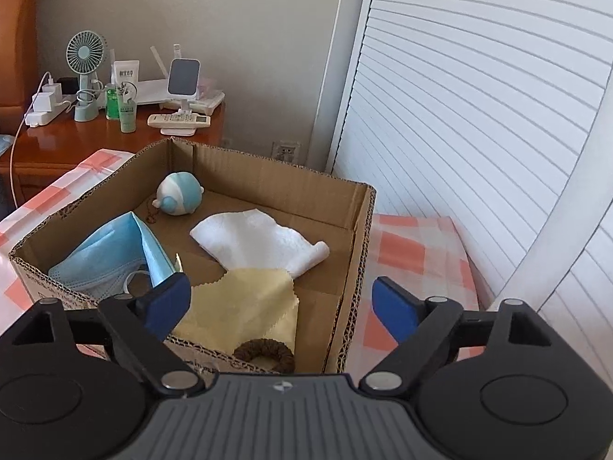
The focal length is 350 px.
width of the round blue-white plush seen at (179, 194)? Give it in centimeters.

about 4.7 centimeters

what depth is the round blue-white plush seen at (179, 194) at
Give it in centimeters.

about 33.7 centimeters

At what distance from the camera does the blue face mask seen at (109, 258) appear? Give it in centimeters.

about 25.2 centimeters

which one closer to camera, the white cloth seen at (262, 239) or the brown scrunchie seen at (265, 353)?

the brown scrunchie

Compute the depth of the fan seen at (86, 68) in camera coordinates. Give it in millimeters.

about 639 millimeters

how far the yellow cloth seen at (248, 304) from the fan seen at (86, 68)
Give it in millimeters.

about 675 millimeters

